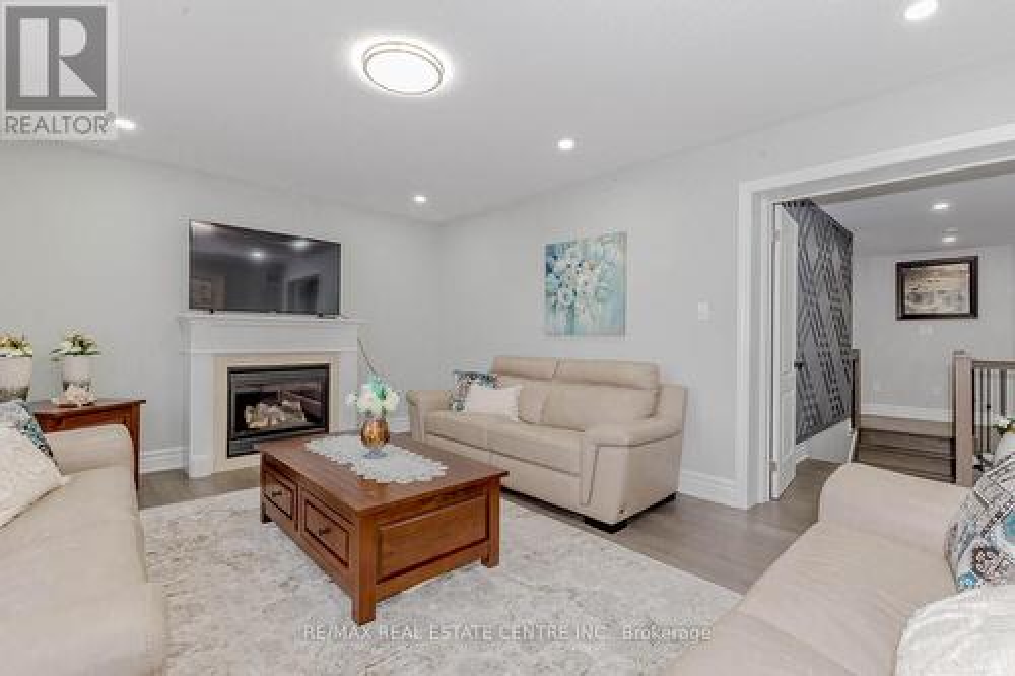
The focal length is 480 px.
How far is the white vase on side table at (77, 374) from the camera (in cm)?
314.8
